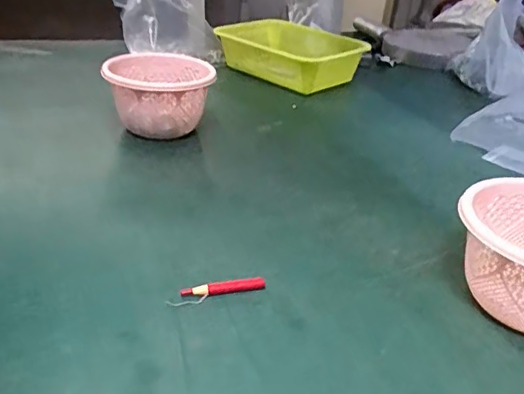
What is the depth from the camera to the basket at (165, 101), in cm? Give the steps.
Edge pixels: (100, 74), (216, 74)
Actual size parallel to the image plane ~ 16.2 cm
Size in pixels = 216 - 100 = 116 px
Focal length ~ 530 px
Depth = focal length * actual size / size in pixels = 530 * 16.2 / 116 = 74.0 cm
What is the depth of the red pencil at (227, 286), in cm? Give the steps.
Edge pixels: (179, 293), (265, 282)
Actual size parallel to the image plane ~ 7.5 cm
Size in pixels = sqrt((265 - 179)**2 + (293 - 282)**2) = 87 px
Depth = focal length * actual size / size in pixels = 530 * 7.5 / 87 = 45.7 cm
